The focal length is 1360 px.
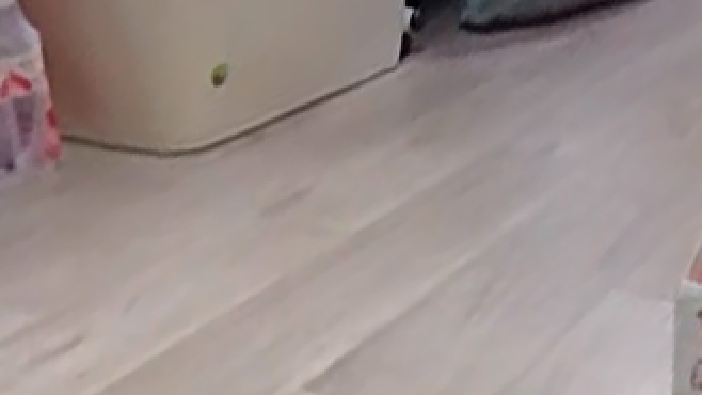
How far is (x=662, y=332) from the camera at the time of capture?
1196 millimetres

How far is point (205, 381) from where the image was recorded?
3.950 feet

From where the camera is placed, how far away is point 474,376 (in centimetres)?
107.6

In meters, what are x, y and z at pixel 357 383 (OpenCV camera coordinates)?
(0.005, 0.150, 1.104)

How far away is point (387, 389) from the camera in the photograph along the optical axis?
1089mm

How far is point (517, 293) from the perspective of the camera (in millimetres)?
1317

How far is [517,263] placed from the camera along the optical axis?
1.36 m

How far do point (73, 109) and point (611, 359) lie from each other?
0.85 meters

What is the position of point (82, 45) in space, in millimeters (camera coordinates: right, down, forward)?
(-341, -192, 1711)

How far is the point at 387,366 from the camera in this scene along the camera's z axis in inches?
43.47

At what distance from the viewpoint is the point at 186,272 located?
1303 millimetres

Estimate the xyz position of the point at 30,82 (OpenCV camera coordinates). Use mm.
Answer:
(-391, -141, 1653)

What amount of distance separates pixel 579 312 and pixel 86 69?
2.521 feet

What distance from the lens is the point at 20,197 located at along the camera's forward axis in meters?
1.59

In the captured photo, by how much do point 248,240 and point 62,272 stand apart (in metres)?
0.20
